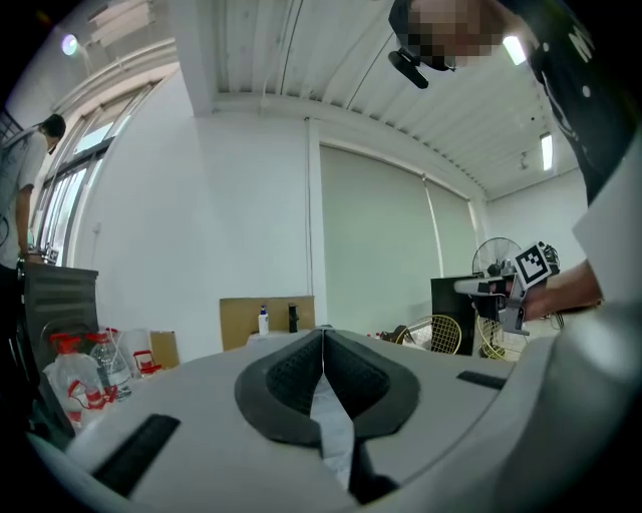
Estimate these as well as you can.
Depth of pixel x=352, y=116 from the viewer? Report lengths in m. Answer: roughly 1.35 m
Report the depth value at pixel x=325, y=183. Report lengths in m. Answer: roughly 1.41 m
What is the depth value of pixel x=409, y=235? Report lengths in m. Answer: roughly 1.69 m
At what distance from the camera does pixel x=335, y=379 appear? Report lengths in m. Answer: roughly 0.09 m
